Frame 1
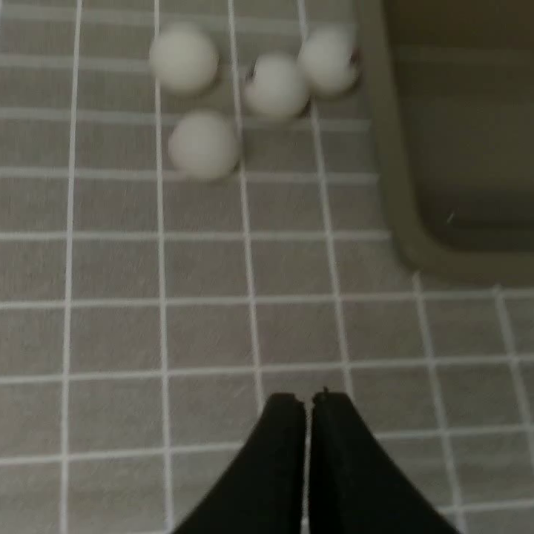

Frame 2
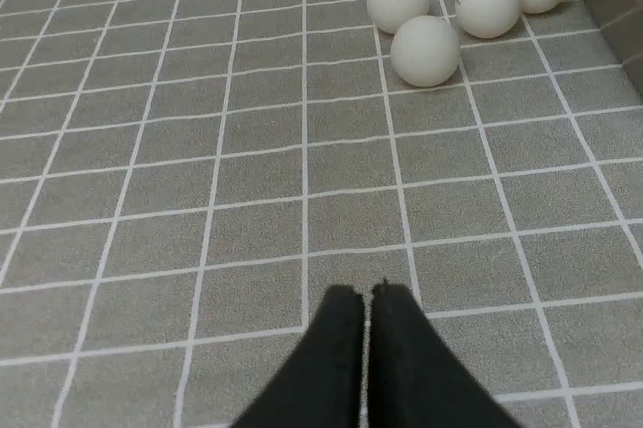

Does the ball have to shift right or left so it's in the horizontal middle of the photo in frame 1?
right

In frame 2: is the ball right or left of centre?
right

